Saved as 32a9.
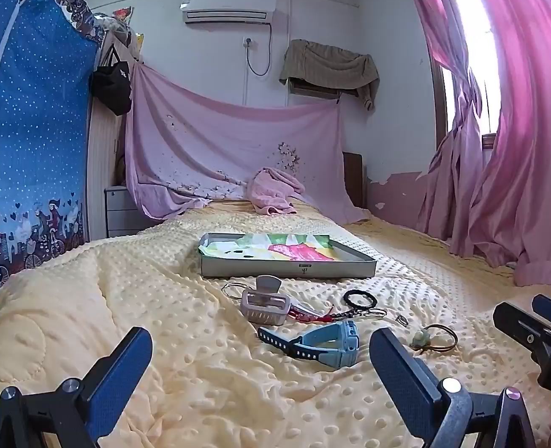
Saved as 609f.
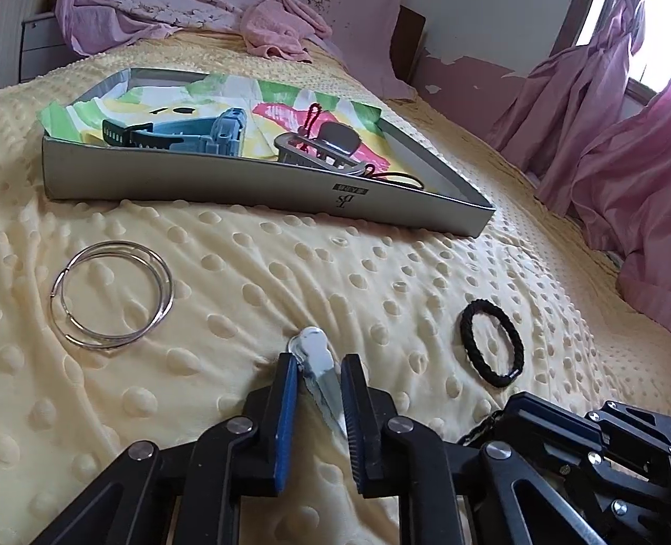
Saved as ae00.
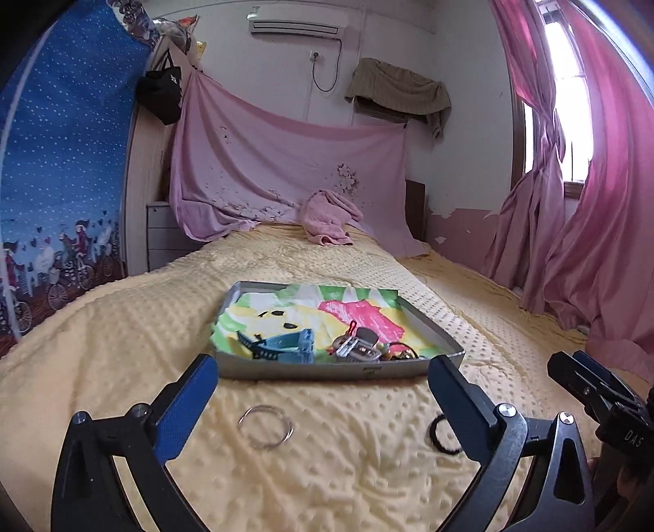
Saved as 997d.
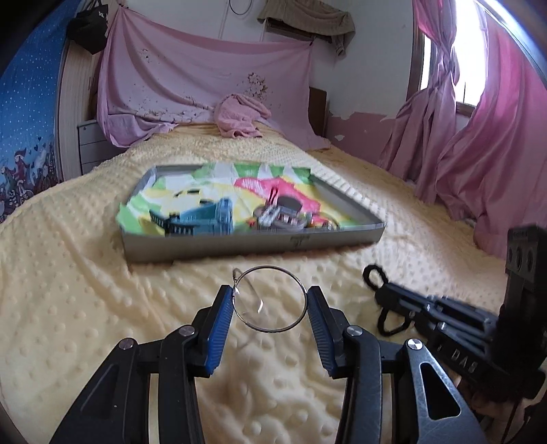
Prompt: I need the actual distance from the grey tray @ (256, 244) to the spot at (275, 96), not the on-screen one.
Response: about 165.3 cm

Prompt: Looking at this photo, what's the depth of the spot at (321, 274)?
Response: about 21.0 cm

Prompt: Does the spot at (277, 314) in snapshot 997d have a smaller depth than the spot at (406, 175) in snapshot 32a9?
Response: yes

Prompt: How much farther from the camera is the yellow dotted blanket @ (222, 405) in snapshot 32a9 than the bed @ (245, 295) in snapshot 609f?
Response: 4.7 cm

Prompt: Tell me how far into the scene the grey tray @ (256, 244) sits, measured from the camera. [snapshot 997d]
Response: about 20.9 cm

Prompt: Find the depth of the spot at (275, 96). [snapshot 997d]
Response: about 141.0 cm

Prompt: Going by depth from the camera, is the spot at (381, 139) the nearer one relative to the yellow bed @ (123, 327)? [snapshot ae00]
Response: no

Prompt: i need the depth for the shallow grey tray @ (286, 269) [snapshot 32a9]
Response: about 45.0 cm

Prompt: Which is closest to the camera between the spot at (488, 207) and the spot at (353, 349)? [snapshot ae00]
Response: the spot at (353, 349)

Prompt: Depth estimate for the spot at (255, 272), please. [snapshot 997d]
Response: about 18.9 cm

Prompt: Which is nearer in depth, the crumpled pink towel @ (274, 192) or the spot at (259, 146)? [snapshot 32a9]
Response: the crumpled pink towel @ (274, 192)

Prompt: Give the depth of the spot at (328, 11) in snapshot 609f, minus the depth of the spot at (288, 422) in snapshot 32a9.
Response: 105.4 cm

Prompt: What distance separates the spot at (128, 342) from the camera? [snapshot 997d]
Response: about 6.4 cm

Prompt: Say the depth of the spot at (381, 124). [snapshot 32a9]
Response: about 186.8 cm

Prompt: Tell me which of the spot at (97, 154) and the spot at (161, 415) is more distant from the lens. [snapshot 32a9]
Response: the spot at (97, 154)

